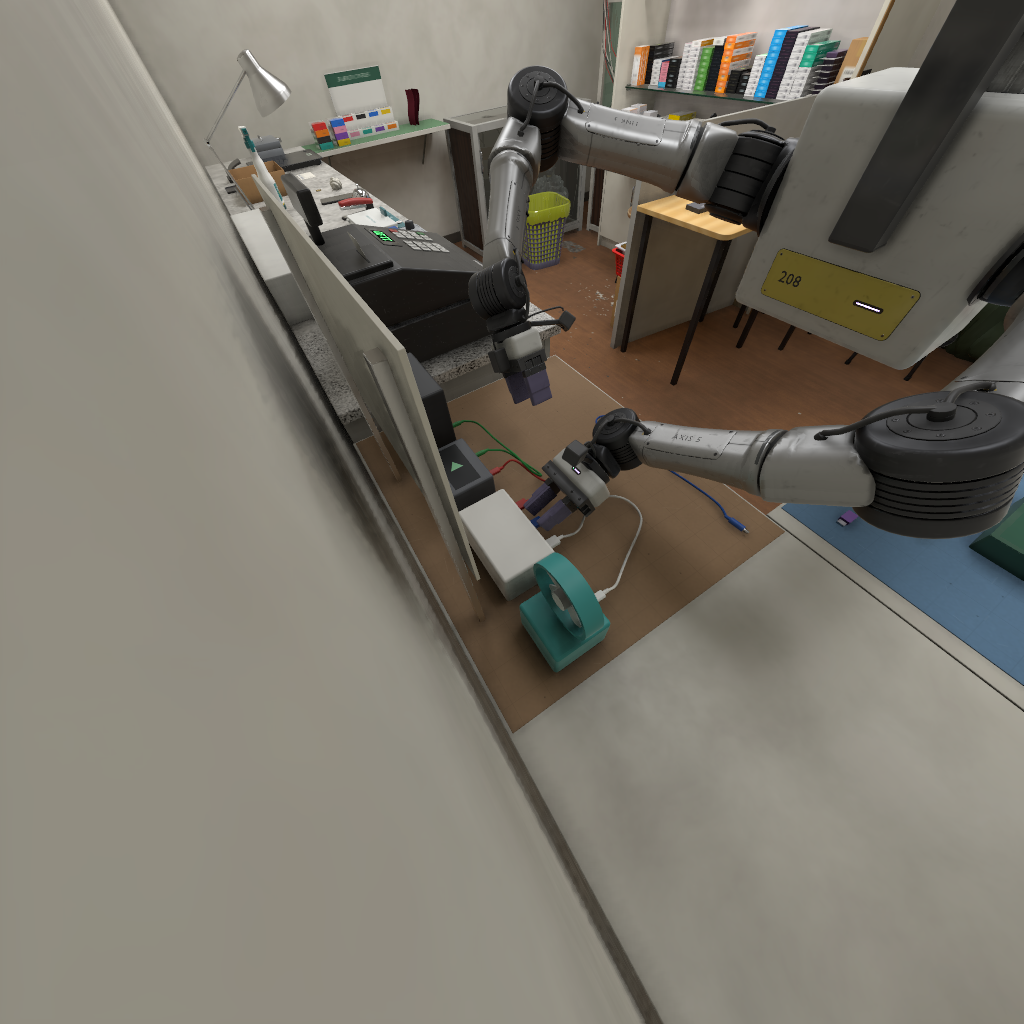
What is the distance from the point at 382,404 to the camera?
356mm

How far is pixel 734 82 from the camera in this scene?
2.173m

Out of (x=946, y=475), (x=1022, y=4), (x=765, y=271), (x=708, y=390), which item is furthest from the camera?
(x=708, y=390)

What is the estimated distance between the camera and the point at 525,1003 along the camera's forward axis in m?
0.092

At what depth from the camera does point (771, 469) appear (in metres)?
0.371

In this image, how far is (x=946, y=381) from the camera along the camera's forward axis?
2.024 meters

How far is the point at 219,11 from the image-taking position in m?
2.139

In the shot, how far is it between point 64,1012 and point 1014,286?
0.821 metres

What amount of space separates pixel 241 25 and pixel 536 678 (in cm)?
394.3

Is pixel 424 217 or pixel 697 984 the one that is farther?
pixel 424 217

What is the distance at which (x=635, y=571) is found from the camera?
1.953 ft

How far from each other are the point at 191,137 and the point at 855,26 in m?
3.839

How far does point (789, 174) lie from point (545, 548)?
66.5 cm

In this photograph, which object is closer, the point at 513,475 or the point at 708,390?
the point at 513,475

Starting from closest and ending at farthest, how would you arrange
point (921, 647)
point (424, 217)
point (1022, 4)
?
point (1022, 4), point (921, 647), point (424, 217)

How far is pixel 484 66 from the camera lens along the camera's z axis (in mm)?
2893

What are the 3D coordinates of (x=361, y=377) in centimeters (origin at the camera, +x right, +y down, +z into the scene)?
(-16.9, -15.1, 41.4)

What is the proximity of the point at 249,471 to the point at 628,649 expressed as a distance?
1.742ft

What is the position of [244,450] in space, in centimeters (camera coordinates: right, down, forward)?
(-8.1, -1.9, 11.2)

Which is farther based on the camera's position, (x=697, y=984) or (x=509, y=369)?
(x=509, y=369)

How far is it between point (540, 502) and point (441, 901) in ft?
1.747

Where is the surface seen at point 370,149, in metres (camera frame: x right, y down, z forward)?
(-1.103, -2.825, 2.866)

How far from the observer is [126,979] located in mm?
25
